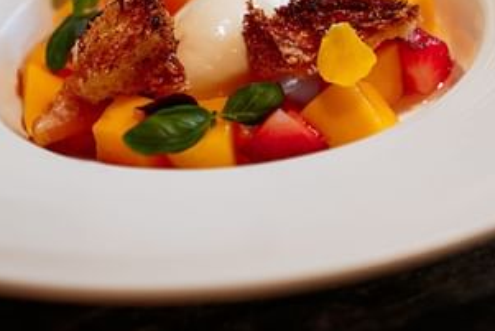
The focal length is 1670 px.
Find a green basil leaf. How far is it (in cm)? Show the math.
Position in the image: (170, 130)
Edge pixels: (125, 144), (214, 116)
Span in the image = sqrt((214 - 125)**2 + (144 - 116)**2) = 93 px
Actual span ~ 2.2 cm
Depth = focal length * actual span / span in the image = 1670 * 2.2 / 93 = 39.5 cm
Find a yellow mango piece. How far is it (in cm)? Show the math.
Position in the image: (349, 112)
Edge pixels: (303, 116), (392, 111)
Span in the image = sqrt((392 - 303)**2 + (116 - 111)**2) = 89 px
Actual span ~ 2.2 cm
Depth = focal length * actual span / span in the image = 1670 * 2.2 / 89 = 41.3 cm
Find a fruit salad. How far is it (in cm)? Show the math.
Position in the image: (235, 45)
Edge pixels: (18, 84), (433, 9)
Span in the image = sqrt((433 - 18)**2 + (84 - 9)**2) = 422 px
Actual span ~ 10.9 cm
Depth = focal length * actual span / span in the image = 1670 * 10.9 / 422 = 43.1 cm
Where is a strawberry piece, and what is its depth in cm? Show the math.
Position in the image: (280, 137)
Edge pixels: (237, 145), (319, 134)
Span in the image = sqrt((319 - 237)**2 + (145 - 134)**2) = 83 px
Actual span ~ 2.0 cm
Depth = focal length * actual span / span in the image = 1670 * 2.0 / 83 = 40.2 cm
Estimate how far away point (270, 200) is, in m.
0.35
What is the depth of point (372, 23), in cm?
41.9
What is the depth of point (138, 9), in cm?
43.0
